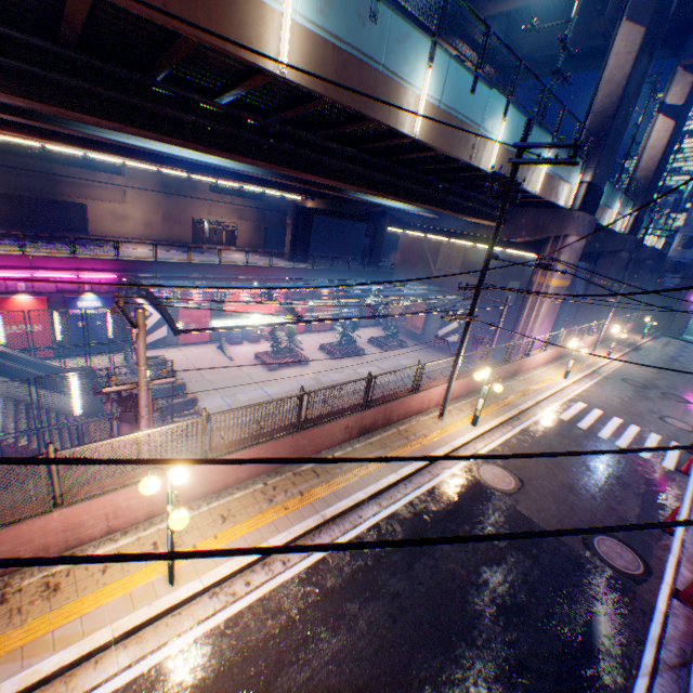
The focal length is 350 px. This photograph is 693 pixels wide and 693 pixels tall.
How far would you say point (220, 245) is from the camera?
49688mm

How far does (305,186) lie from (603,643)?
20.9 meters

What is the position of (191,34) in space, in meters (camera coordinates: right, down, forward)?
(-2.99, -6.01, 6.66)

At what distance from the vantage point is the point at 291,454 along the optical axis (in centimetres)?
942

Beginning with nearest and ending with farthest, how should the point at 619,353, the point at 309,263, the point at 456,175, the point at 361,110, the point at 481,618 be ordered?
1. the point at 481,618
2. the point at 361,110
3. the point at 456,175
4. the point at 619,353
5. the point at 309,263

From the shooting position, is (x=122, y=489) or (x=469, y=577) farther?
(x=469, y=577)

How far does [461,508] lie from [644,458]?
31.1ft

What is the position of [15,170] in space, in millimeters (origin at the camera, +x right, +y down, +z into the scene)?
(-32459, -17266, 34000)

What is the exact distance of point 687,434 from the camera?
640 inches

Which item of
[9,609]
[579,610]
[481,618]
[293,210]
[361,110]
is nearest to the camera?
[9,609]

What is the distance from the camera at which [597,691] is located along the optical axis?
5.90m

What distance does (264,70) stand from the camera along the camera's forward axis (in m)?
7.82

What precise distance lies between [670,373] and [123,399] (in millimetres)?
34826

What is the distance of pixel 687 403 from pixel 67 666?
2857 cm

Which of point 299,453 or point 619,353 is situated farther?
point 619,353

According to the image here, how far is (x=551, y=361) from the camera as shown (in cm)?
2280

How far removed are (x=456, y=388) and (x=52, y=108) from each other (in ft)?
50.5

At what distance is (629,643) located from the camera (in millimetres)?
6746

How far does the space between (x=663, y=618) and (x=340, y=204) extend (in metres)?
35.7

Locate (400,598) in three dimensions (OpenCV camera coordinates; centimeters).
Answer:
(106, 496, 683)

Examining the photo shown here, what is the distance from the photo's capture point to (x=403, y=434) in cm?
1189

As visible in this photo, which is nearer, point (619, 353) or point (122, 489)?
point (122, 489)

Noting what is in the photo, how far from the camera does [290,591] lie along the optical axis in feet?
21.6
